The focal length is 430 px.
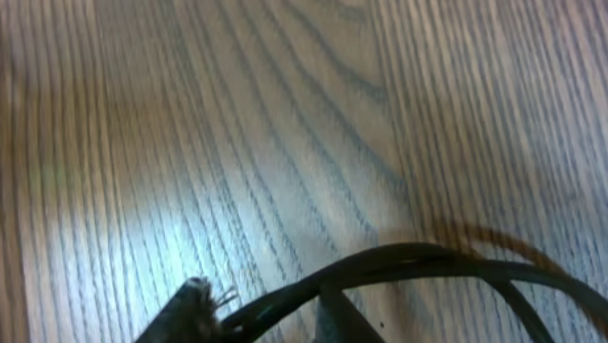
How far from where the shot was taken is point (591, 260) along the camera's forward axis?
0.458 feet

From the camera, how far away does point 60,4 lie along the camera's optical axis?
0.652ft

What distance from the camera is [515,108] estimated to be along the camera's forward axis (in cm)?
14.5

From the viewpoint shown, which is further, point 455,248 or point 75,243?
point 75,243

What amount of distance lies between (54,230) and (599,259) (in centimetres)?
21.6

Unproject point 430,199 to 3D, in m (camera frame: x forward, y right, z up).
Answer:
(0.152, 0.043, -0.010)

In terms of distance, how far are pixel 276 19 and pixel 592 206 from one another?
126 millimetres

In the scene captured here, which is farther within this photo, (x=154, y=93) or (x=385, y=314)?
(x=154, y=93)

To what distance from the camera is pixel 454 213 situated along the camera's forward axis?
0.492ft

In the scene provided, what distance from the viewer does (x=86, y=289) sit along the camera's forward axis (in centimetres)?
19.0

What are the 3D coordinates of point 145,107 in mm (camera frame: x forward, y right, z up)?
(184, -70, 28)

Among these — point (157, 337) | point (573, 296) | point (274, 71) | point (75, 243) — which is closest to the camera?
point (157, 337)

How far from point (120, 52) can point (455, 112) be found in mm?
146

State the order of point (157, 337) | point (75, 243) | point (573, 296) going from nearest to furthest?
1. point (157, 337)
2. point (573, 296)
3. point (75, 243)

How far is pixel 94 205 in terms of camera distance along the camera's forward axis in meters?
0.190

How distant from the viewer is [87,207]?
0.191 m

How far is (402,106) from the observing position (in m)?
0.155

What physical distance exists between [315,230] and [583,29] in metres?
0.110

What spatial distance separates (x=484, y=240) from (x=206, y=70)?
0.123 m

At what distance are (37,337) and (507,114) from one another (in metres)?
0.223

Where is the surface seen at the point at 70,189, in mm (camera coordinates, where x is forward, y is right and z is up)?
(194, -110, -9)

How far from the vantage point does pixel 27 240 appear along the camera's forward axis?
0.201m

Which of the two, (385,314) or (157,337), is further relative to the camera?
(385,314)
